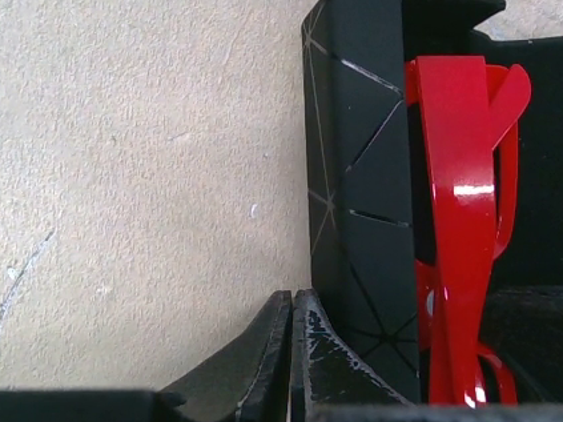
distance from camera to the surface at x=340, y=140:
13.0 centimetres
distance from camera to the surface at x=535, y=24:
17.8 centimetres
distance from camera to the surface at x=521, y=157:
16.4 centimetres
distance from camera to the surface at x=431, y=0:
13.6 centimetres
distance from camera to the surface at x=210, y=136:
14.8 centimetres
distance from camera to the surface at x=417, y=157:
13.6 centimetres
